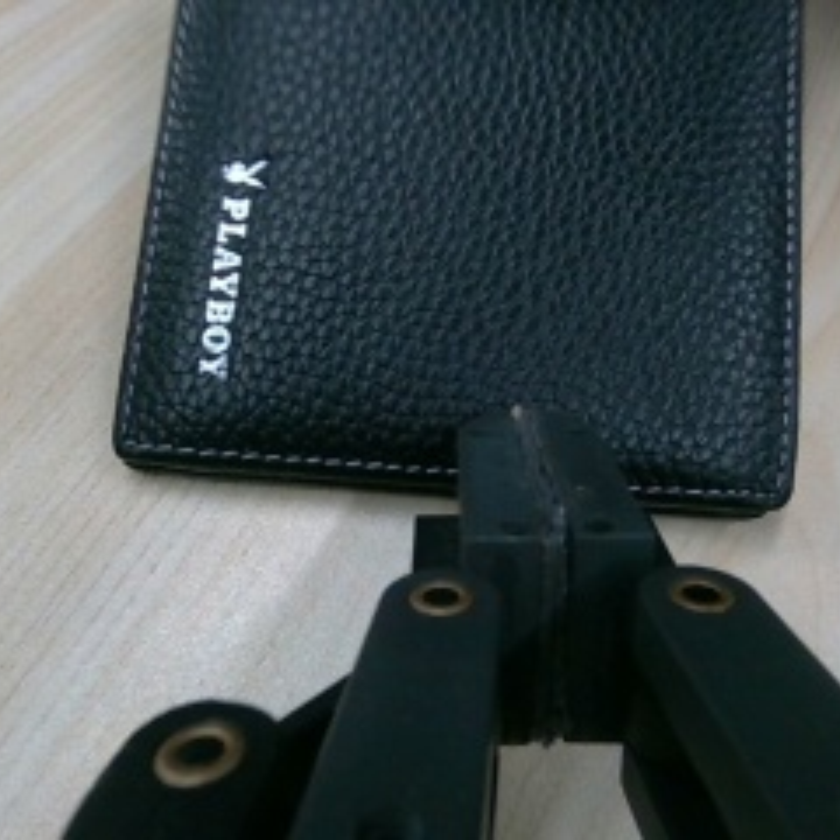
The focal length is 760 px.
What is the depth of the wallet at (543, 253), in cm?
12.0
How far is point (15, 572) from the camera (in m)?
0.11
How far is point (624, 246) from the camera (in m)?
0.12
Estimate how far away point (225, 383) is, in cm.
11.3
